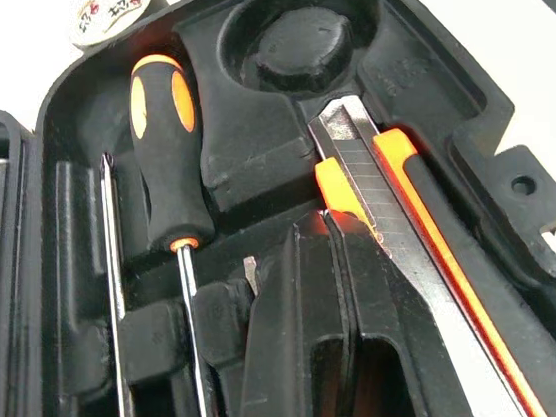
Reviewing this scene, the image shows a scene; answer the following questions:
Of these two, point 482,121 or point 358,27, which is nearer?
point 482,121

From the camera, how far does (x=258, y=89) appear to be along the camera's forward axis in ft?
0.463

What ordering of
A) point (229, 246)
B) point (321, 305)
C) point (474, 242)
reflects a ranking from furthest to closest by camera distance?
1. point (229, 246)
2. point (474, 242)
3. point (321, 305)

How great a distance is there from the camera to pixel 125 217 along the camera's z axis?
13.6 cm

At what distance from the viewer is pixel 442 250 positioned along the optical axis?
0.303 feet

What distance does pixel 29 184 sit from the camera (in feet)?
0.459

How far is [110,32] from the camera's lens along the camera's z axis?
185 mm

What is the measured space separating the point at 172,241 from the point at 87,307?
3.3 centimetres

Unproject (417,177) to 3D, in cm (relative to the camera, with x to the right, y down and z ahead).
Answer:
(3.6, -0.8, 10.1)

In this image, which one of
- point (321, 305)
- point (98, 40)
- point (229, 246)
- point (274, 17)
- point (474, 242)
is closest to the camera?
point (321, 305)

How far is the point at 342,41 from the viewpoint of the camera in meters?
0.133

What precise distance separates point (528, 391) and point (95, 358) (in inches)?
4.15

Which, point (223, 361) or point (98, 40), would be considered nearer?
point (223, 361)

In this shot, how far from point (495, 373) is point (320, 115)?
8.2 cm

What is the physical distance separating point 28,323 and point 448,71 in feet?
0.458

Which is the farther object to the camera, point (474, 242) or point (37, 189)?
point (37, 189)

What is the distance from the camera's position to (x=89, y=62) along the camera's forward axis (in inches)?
6.34

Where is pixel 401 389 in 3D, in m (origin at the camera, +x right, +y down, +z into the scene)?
(0.017, 0.025, 0.054)

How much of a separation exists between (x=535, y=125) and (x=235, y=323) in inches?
4.08

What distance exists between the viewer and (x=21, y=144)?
15.2cm

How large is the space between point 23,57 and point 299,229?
0.196 metres

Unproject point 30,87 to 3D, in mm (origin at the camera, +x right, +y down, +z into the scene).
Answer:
(-119, -58, 192)

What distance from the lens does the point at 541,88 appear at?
118mm
